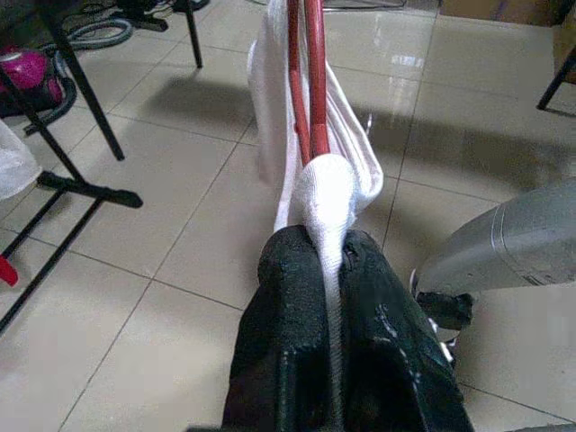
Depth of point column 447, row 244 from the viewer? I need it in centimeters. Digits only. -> 51.8
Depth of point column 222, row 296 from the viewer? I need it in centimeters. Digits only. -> 92.6
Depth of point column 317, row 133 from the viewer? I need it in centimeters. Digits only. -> 9.1
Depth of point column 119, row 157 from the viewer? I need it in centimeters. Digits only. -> 120.1
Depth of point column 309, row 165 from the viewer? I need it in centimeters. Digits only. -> 8.9
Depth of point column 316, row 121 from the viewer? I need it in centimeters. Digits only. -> 9.2
